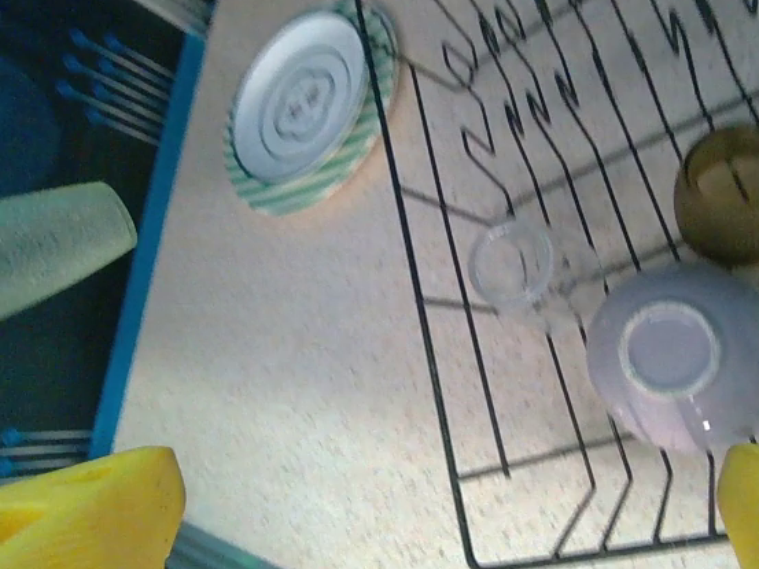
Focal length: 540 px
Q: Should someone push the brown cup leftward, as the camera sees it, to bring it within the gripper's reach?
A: yes
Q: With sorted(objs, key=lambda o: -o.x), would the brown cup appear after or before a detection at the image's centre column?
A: before
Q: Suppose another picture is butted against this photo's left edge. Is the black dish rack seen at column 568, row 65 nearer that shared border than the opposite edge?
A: no
